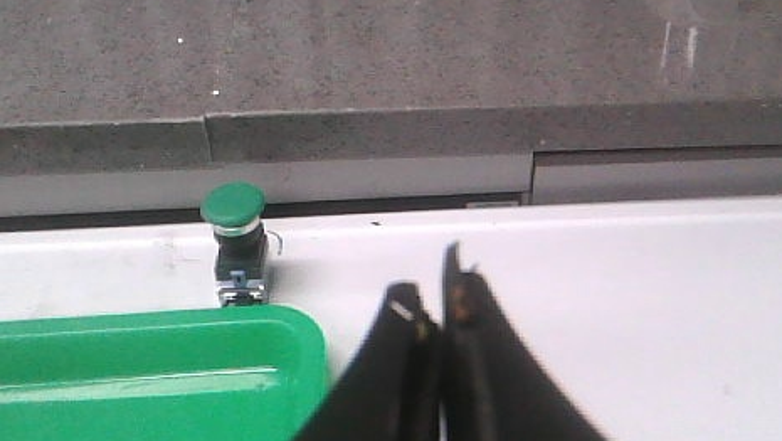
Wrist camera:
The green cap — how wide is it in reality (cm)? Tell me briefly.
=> Around 3.8 centimeters across.
